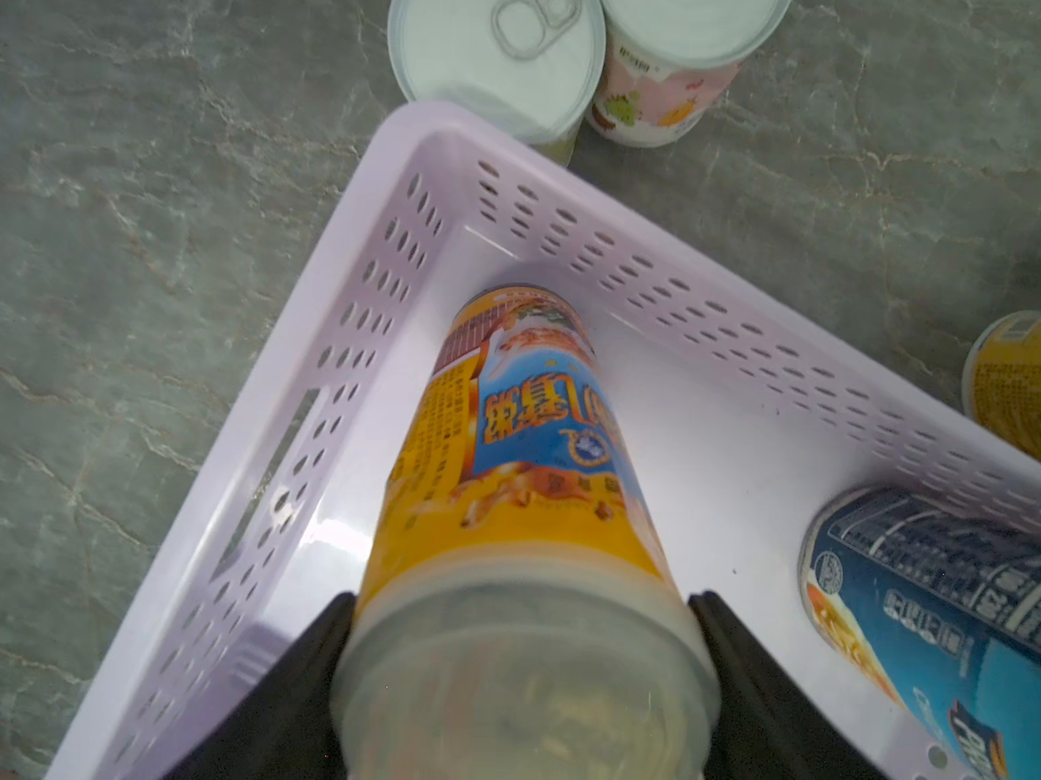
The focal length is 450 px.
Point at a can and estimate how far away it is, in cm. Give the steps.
Position in the image: (1003, 635)
Opposite edges: (948, 744), (1029, 534)
Size in pixels = sqrt((1029 - 948)^2 + (744 - 534)^2) = 225 px
Actual size: about 7.3 cm
Distance from the camera = focal length * actual size / size in pixels = 450 * 7.3 / 225 = 14.6 cm
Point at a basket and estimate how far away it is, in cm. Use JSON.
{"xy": [765, 419], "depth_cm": 22.4}
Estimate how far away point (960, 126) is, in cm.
23.2
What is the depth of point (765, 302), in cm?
14.2
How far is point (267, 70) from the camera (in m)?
0.206
